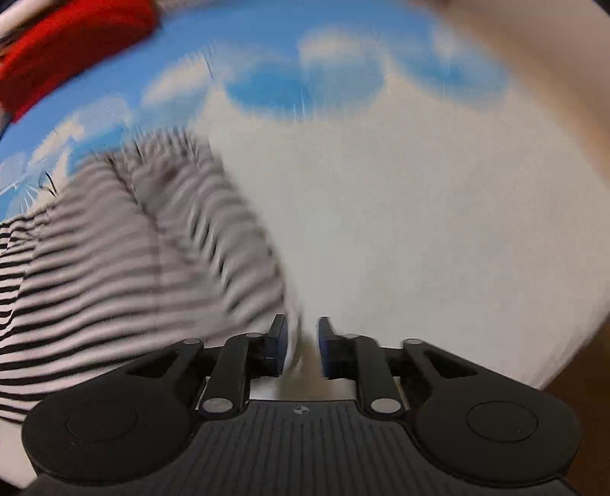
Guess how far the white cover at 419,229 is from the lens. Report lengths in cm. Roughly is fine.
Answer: 23 cm.
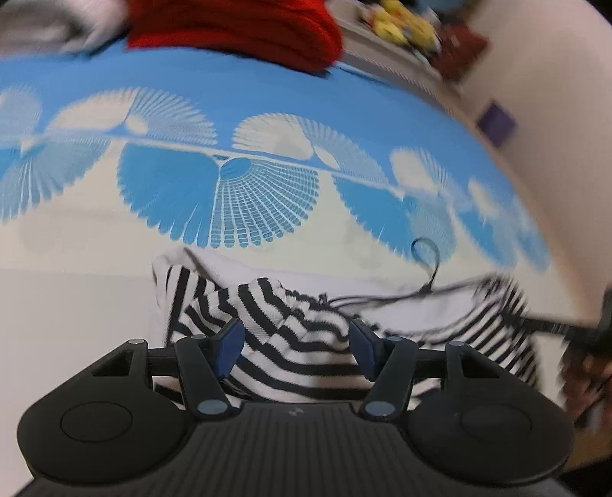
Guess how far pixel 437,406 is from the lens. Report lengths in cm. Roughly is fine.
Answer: 6 cm.
